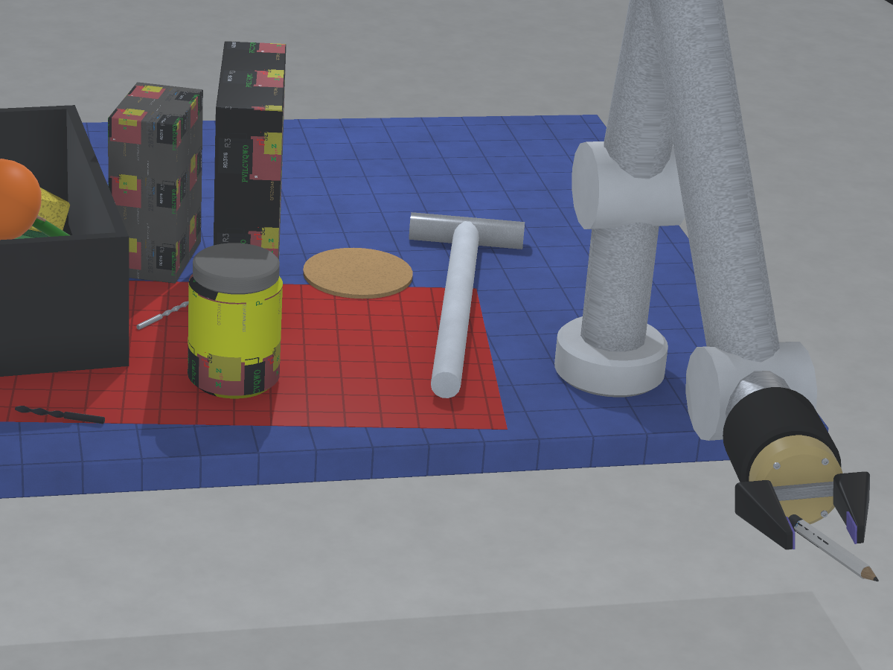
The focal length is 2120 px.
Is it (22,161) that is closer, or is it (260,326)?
(260,326)

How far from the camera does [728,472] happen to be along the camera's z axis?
10.973 feet

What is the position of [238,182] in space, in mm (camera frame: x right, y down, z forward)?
(-176, -129, 1793)

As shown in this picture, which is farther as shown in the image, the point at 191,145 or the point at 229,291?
the point at 191,145

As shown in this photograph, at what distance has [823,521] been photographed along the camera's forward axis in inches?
127.18

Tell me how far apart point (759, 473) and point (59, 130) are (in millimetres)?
821

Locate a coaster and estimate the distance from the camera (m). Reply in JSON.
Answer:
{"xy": [357, 272], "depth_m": 1.971}

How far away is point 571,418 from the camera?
5.768ft

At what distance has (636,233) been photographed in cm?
174.5

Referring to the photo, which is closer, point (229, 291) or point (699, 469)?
point (229, 291)

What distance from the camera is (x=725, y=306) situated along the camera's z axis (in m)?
1.606

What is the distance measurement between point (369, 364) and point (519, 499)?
4.726 feet

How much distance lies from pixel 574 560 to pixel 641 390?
1322 millimetres

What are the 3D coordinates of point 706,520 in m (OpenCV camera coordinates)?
(0.394, 0.281, 3.210)

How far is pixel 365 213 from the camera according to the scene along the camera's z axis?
2105 millimetres

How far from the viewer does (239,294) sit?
170.5 centimetres

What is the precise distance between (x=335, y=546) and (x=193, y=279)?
4.580 ft

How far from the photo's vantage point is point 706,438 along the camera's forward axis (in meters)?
1.620
